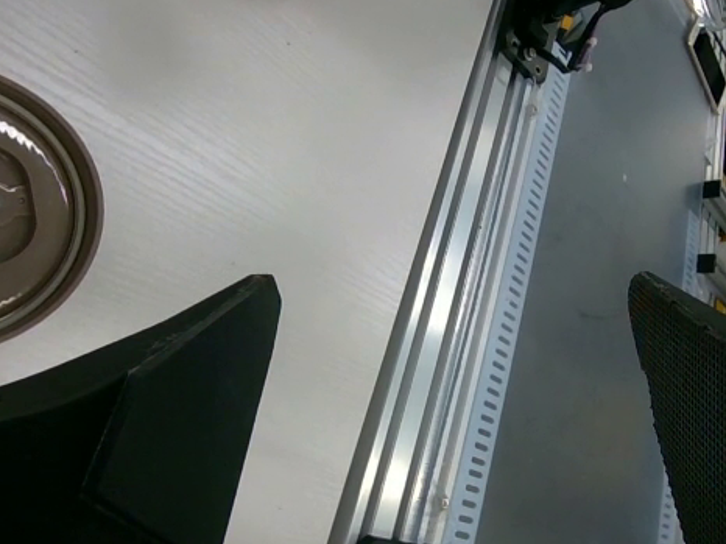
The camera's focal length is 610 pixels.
> Along the approach direction, how far is the round beige lid past the fingertips?
Approximately 94 mm
> what's the side-to-side gap from the fingers to the round beige lid
Left by 187 mm
